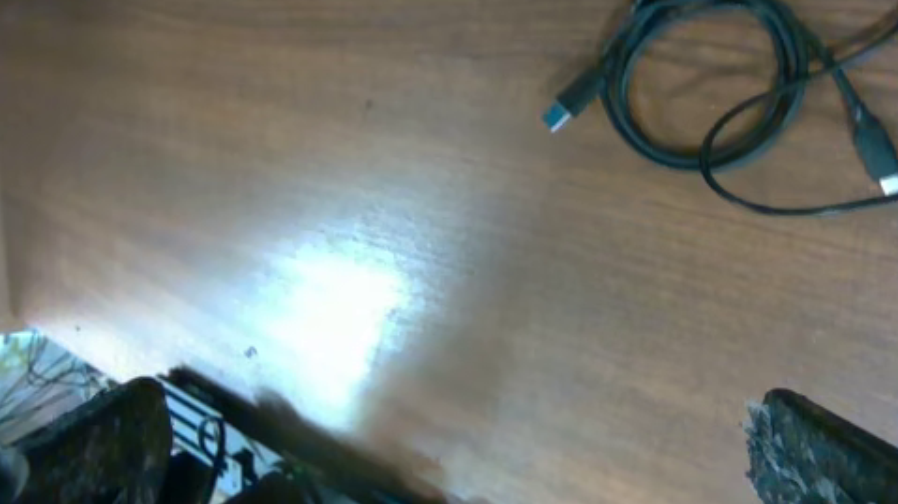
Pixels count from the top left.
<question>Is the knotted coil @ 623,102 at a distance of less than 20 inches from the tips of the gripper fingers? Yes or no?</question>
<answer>Yes</answer>
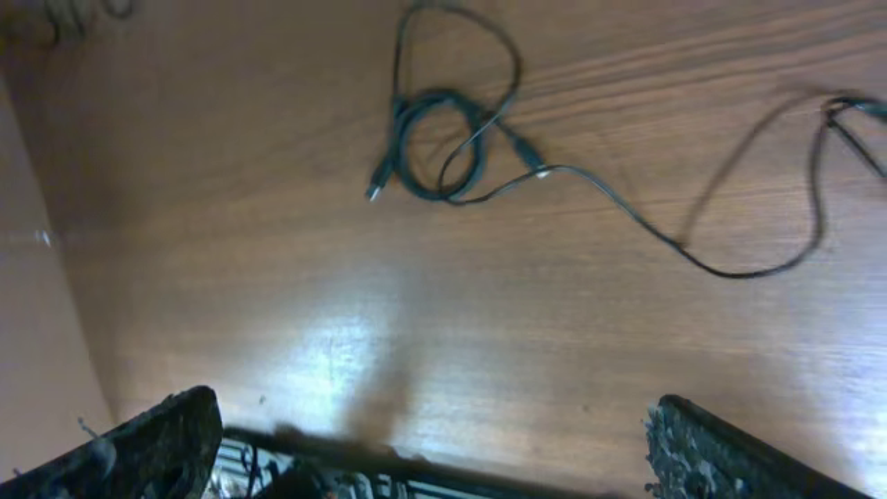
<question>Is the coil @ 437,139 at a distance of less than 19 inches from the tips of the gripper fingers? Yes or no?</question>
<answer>Yes</answer>
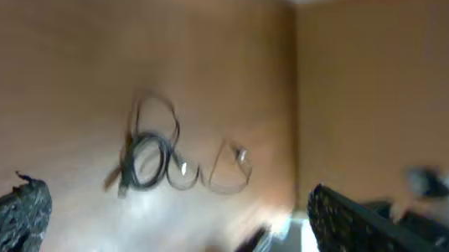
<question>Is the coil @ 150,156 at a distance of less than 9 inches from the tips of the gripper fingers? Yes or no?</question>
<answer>No</answer>
